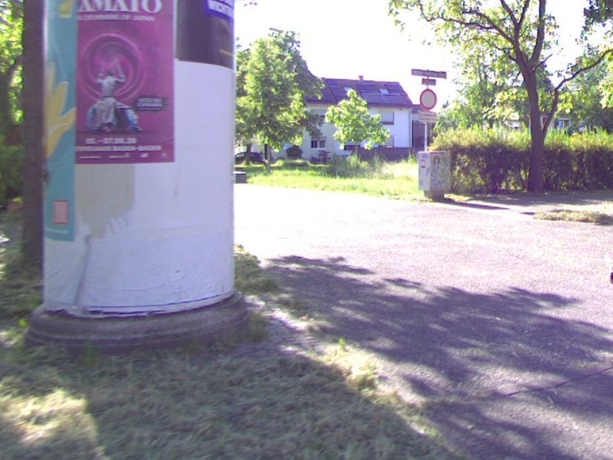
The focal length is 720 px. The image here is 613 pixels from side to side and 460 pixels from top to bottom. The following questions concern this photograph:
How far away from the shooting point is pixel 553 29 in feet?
66.8

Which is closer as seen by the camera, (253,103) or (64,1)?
(64,1)

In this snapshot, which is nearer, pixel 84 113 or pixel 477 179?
pixel 84 113

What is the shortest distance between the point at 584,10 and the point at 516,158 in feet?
17.8

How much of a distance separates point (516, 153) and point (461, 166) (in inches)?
83.9

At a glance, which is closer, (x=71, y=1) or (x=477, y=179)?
(x=71, y=1)

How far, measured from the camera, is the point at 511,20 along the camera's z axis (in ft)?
63.0

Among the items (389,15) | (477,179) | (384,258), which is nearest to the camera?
(384,258)

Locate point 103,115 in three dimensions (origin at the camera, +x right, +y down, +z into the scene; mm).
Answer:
(-1350, -765, 5280)

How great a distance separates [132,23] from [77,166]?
1.01m

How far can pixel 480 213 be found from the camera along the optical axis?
1526 centimetres

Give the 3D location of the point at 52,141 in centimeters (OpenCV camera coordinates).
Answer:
(-174, -62, 554)

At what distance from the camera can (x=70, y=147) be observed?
213 inches

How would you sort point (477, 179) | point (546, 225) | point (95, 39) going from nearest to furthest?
point (95, 39), point (546, 225), point (477, 179)

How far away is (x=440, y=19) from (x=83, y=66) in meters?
17.3

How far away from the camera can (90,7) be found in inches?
207

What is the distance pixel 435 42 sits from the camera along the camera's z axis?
72.0 ft

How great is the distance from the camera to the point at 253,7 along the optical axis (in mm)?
14883

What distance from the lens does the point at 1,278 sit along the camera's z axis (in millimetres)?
7809

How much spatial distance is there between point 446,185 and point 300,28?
42.7 metres

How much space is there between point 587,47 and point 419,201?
805 cm

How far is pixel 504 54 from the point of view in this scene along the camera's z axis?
20779 mm

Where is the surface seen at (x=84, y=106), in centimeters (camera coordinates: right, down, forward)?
(-149, -83, 532)
